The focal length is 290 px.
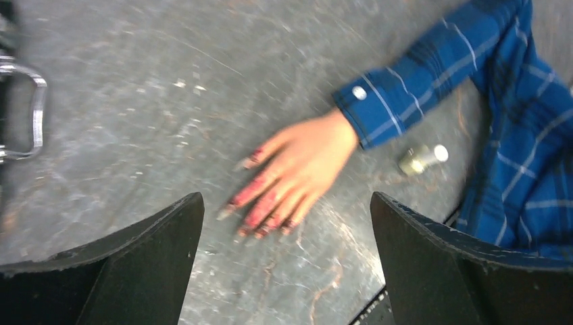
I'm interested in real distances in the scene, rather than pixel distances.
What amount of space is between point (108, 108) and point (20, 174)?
0.113 metres

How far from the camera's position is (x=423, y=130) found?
39.9cm

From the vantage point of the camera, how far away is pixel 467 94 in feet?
1.379

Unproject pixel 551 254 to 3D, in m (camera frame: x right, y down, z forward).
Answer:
(0.292, 0.102, 0.325)

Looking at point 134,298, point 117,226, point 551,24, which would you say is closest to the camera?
point 134,298

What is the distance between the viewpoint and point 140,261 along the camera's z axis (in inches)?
3.37

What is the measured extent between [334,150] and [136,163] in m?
0.227

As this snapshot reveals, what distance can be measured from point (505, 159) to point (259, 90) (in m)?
0.334

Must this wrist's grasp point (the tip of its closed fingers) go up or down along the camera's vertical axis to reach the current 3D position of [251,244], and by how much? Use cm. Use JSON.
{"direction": "down", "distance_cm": 7.5}

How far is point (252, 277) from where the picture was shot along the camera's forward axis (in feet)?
1.088

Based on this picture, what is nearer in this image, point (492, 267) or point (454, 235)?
point (492, 267)

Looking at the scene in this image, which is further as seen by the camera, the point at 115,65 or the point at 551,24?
the point at 551,24

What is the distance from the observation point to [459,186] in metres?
0.392

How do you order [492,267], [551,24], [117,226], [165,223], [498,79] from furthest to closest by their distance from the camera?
[551,24], [498,79], [117,226], [165,223], [492,267]

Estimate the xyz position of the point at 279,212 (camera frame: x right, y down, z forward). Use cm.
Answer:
(-1.3, 5.5, 32.9)

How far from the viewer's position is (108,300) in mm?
71

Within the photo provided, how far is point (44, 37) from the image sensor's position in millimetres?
345

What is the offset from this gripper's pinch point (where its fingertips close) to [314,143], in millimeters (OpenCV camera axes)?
(28, -40, 182)

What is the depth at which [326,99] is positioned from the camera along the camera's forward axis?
0.385 metres

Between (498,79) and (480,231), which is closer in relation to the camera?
(480,231)

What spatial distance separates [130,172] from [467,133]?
0.442m

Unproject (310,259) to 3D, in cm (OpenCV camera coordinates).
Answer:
(2.3, 11.4, 34.5)

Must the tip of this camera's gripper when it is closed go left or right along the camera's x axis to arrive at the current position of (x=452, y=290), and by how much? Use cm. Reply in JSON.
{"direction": "right", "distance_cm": 4.4}

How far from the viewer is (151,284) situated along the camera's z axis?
3.64 inches

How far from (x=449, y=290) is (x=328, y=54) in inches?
14.52

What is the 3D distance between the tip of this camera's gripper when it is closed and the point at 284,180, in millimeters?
177

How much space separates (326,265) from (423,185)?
16.5cm
